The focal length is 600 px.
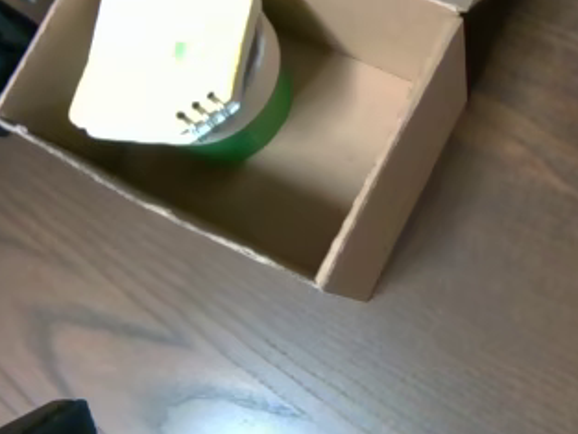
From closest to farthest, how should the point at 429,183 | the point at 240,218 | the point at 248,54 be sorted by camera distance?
1. the point at 248,54
2. the point at 429,183
3. the point at 240,218

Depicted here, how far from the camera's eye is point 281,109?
0.357 metres

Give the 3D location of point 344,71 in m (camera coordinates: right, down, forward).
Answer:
(0.035, -0.090, 0.369)

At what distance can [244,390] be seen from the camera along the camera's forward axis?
0.352 m

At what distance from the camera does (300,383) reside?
34.3cm

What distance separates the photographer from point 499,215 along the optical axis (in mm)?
325

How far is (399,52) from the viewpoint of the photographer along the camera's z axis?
32.3 centimetres

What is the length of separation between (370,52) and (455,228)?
0.113 metres

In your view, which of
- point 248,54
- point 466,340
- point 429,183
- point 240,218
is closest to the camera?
point 248,54

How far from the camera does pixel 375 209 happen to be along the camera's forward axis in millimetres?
265

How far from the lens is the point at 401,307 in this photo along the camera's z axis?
333 millimetres

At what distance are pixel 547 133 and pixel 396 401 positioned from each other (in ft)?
0.569

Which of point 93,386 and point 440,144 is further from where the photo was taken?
point 93,386

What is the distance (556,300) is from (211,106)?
0.205 meters

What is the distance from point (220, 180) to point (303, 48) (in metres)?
0.097

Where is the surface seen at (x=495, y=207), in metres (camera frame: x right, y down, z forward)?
(0.117, -0.005, 0.327)

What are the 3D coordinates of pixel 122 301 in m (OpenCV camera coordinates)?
(-0.101, 0.053, 0.387)

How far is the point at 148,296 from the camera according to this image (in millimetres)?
383

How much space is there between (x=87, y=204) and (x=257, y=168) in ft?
0.383

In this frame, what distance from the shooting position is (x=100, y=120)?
0.292 meters

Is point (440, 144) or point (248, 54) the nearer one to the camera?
point (248, 54)

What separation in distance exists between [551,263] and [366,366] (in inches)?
4.62

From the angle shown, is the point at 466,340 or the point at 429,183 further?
the point at 429,183
